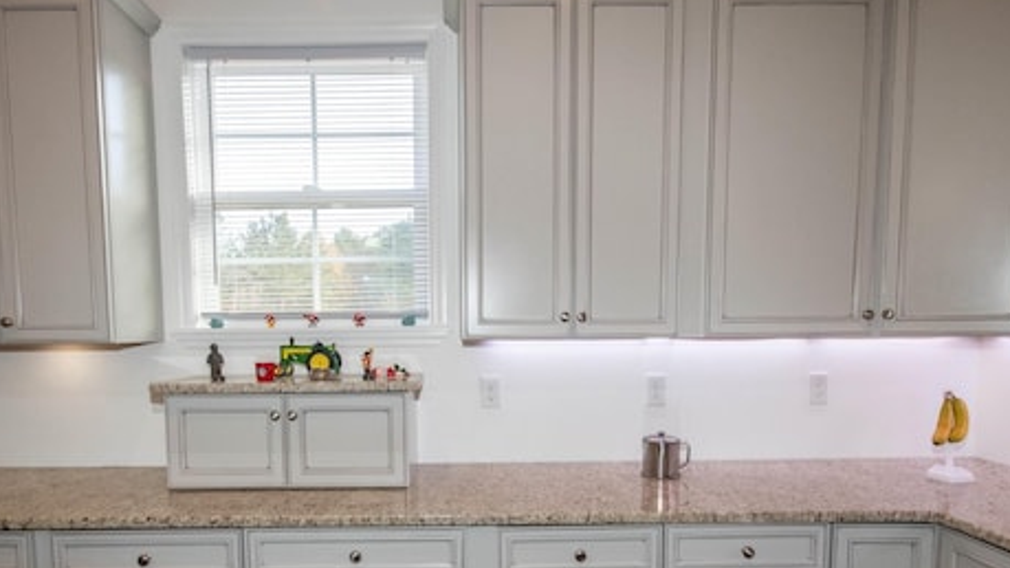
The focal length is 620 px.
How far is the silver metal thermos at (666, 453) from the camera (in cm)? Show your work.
Edges: (641, 455), (691, 455)
True size parallel to the image plane ~ 17.8 cm
Size in the image = 691 - 641 = 50 px
Distance = focal length * true size / size in the image = 620 * 17.8 / 50 = 220.7 cm
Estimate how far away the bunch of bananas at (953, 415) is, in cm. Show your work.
Edges: (953, 391), (940, 446)
True size parallel to the image plane ~ 19.6 cm
Size in the image = sqrt((953 - 940)**2 + (446 - 391)**2) = 57 px
Distance = focal length * true size / size in the image = 620 * 19.6 / 57 = 213.2 cm
